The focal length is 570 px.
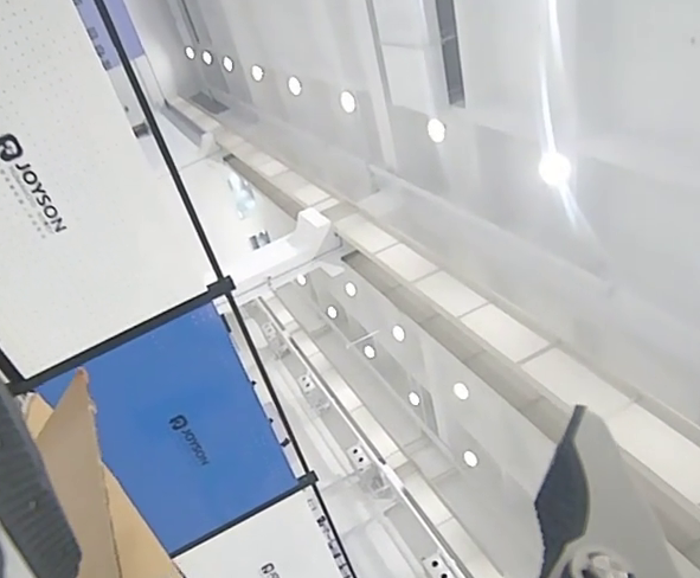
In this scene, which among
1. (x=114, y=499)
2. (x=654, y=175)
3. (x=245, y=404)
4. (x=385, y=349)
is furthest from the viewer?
(x=385, y=349)

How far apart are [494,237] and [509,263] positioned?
0.344m

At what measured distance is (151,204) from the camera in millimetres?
2408

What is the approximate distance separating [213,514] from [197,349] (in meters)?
1.150

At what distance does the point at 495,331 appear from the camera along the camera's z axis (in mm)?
6900

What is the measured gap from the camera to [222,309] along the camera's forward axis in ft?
9.430

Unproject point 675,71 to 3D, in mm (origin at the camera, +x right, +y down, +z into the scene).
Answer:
(2434, -1621, 4707)

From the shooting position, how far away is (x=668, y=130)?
16.161ft

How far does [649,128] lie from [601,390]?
2.532 m

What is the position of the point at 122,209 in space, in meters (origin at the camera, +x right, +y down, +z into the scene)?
(-0.947, -0.342, 2.357)

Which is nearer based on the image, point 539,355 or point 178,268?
point 178,268

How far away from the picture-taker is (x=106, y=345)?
2524 mm

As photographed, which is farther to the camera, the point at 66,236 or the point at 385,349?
the point at 385,349

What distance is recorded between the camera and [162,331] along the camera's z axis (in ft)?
8.611

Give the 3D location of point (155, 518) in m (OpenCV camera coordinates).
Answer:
(-1.111, 1.310, 3.017)

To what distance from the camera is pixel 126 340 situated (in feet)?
8.402

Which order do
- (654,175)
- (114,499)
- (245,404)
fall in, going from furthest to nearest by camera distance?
(654,175) → (245,404) → (114,499)

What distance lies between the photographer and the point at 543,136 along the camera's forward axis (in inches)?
229.25

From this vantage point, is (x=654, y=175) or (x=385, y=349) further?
(x=385, y=349)

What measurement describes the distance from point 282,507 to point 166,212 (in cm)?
199.6

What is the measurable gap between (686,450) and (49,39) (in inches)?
226.39

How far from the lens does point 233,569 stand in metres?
3.441

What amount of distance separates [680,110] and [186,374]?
429.6 centimetres
